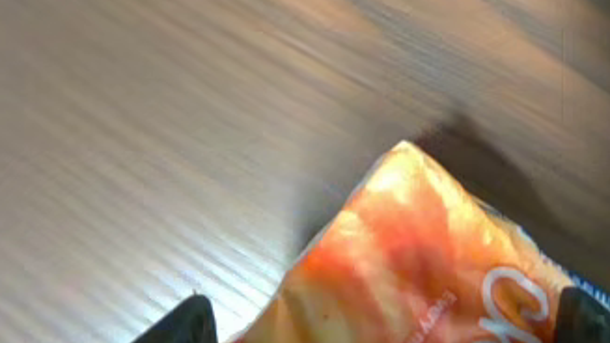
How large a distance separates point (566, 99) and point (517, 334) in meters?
0.054

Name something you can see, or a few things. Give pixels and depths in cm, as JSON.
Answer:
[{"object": "snack packet", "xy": [420, 334], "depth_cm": 9.0}]

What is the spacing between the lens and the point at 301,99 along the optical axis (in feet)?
0.430

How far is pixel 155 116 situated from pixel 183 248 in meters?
0.030

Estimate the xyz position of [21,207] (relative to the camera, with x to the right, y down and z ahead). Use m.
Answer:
(-0.061, 0.008, 0.140)

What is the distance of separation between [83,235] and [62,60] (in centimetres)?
4.0

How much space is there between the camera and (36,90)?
0.143 m

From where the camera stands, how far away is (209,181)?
133 millimetres

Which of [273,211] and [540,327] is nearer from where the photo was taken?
[540,327]

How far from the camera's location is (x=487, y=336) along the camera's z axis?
0.089 meters

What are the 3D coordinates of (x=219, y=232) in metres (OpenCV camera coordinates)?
(-0.017, 0.012, 0.131)

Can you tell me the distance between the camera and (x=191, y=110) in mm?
135

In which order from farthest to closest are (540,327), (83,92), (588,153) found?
(83,92) > (588,153) > (540,327)

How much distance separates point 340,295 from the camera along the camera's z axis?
0.094 meters

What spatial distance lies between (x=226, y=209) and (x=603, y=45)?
0.284ft

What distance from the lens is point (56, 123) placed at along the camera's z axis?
0.464 feet

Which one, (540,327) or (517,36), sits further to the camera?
(517,36)

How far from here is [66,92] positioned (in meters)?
0.142
